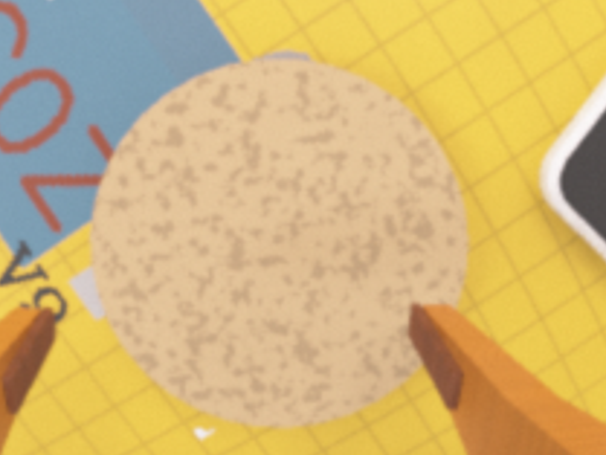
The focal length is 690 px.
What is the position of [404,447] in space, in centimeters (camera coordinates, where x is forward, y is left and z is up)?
(17.0, -2.7, -5.6)

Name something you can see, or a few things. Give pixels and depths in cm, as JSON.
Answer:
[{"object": "coaster", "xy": [276, 241], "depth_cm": 15.4}]

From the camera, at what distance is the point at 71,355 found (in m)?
0.16

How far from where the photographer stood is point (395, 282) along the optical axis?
157 mm

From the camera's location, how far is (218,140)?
149 millimetres

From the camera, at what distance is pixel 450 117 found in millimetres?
153

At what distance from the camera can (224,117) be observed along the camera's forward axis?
0.487 ft

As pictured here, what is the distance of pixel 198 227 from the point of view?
153 mm

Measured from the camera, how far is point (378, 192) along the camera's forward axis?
0.15 meters

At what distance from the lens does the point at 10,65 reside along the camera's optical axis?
0.487 feet
